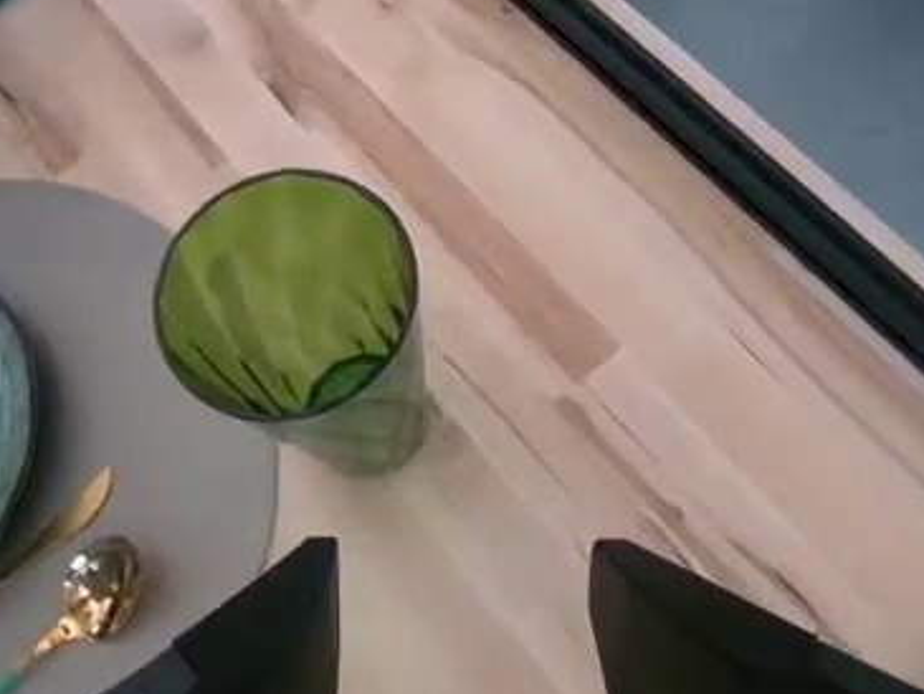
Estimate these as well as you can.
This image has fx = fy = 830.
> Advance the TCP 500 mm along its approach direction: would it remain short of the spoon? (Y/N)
N
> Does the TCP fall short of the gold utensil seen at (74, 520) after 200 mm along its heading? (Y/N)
Y
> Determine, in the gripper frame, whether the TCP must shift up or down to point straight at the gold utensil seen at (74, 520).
down
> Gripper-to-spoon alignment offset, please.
left 155 mm / down 148 mm
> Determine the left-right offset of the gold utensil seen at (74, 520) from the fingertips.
left 182 mm
